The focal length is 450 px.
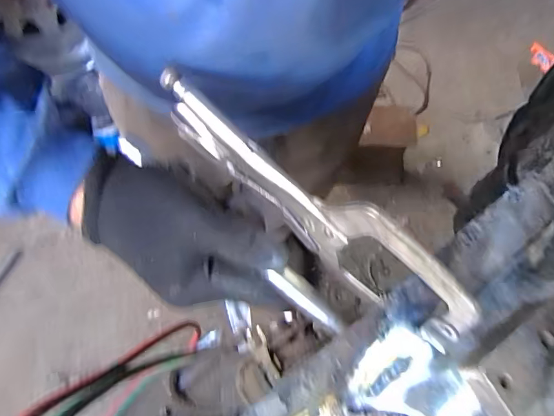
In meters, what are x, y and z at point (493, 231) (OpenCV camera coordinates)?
(0.154, 0.017, 0.318)

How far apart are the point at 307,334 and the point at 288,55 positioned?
0.58 metres

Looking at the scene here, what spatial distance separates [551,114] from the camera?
2.472ft

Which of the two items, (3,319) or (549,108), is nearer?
(549,108)

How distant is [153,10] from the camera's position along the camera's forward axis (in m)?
0.31

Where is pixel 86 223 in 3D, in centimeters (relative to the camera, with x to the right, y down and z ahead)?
(-12.4, 1.0, 29.2)

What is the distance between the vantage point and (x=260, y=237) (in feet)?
0.97

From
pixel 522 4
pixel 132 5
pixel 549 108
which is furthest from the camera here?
pixel 522 4

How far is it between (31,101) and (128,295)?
1099 millimetres

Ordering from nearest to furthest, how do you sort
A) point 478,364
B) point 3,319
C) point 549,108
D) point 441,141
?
point 478,364
point 549,108
point 3,319
point 441,141

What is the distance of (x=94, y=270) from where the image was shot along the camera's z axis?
1.35 m

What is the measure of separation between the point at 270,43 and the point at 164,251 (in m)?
0.17

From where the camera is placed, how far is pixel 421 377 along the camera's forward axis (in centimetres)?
27.1

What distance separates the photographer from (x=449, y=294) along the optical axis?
0.24m

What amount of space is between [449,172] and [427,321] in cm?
128.7

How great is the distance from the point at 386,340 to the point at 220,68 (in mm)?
229

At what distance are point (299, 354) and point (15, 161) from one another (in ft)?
1.98

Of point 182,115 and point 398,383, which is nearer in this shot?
point 398,383

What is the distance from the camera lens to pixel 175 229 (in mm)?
289

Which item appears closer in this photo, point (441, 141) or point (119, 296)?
point (119, 296)

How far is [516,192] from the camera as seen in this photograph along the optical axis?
0.34 meters

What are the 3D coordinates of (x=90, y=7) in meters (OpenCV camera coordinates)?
(-0.140, -0.151, 0.338)

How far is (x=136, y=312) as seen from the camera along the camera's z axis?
128.7cm
